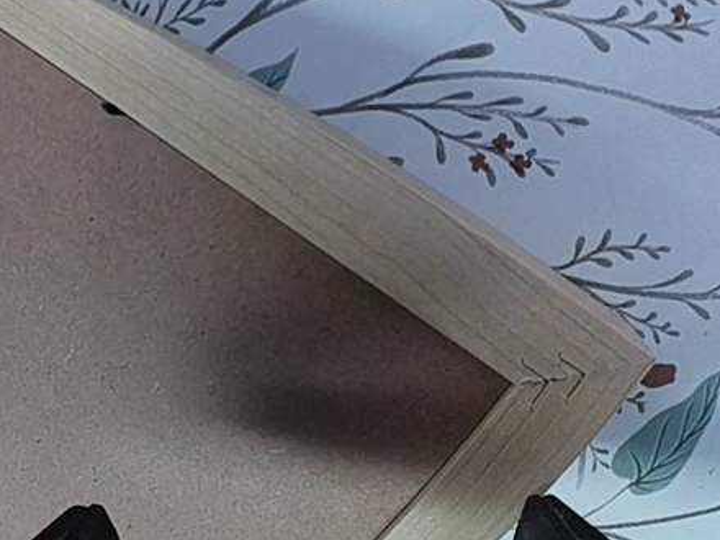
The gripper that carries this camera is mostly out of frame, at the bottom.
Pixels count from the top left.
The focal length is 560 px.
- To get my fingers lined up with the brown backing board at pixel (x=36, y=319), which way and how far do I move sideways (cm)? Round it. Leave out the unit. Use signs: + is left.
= 8
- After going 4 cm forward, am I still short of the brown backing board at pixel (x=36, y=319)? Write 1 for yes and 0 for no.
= 1
